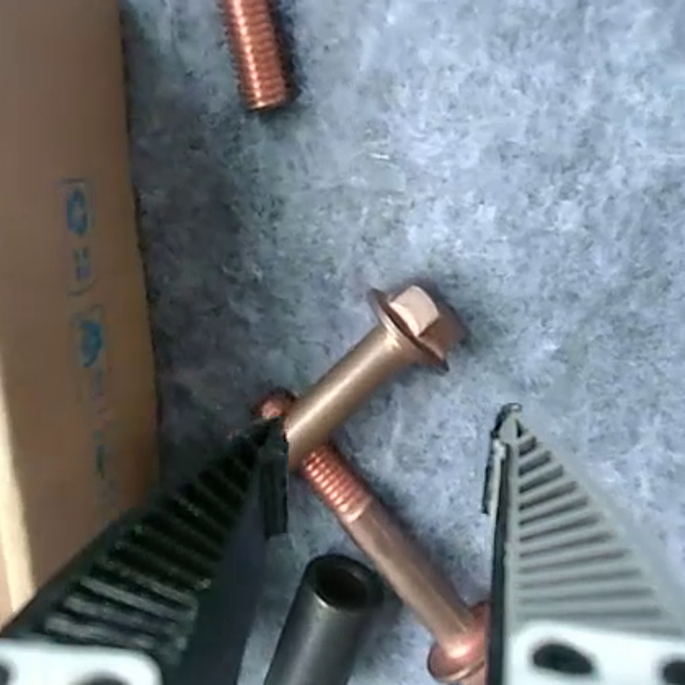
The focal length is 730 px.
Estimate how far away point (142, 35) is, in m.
0.138
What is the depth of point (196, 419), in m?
0.161
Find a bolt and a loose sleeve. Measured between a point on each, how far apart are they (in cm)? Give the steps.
Bolt: at (248, 31), depth ≈ 12.7 cm
Loose sleeve: at (325, 633), depth ≈ 15.3 cm
Gap in the image plane ≈ 11.5 cm
Depth gap = 15.3 − 12.7 = 2.6 cm
Total distance = √(gap in the image plane² + depth gap²) = √(11.5² + 2.6²) = 11.8 cm
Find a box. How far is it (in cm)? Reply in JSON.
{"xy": [20, 309], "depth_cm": 11.0}
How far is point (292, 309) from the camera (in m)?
0.149
